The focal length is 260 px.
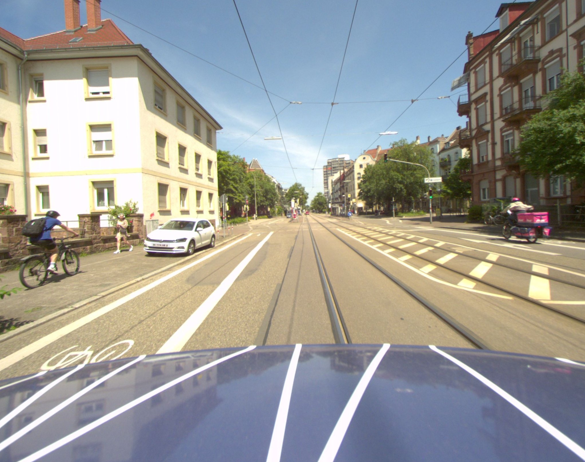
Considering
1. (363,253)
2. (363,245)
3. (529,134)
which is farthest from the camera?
(529,134)

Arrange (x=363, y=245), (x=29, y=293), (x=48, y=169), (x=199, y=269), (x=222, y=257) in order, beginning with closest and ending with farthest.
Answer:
(x=29, y=293)
(x=199, y=269)
(x=222, y=257)
(x=363, y=245)
(x=48, y=169)

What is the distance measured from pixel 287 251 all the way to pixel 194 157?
43.9 ft

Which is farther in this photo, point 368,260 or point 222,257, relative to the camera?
point 222,257

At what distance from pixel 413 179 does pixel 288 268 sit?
130 ft

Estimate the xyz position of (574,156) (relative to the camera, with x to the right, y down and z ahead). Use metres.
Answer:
(11.19, -2.96, 9.86)

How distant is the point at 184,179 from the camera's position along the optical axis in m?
18.6

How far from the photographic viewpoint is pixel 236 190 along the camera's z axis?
156 feet

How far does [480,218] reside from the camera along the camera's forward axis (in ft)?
69.1

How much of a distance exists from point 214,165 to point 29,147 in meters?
12.8

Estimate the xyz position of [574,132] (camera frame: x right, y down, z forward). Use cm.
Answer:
(1084, -379, 951)

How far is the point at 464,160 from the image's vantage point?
2599 centimetres

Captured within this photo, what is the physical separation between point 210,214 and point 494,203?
22521 mm

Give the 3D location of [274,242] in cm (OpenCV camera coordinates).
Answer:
(-98, 64, 1447)

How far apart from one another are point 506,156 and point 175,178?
26.7m

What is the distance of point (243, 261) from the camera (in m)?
9.15

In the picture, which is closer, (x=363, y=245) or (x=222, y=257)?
(x=222, y=257)

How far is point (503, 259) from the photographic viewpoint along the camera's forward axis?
7282 millimetres

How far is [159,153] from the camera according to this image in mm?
15696

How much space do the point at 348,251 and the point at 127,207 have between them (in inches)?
460

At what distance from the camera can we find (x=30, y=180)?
14.0 meters

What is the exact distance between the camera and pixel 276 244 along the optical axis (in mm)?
13558

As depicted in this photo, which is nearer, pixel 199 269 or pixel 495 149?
pixel 199 269
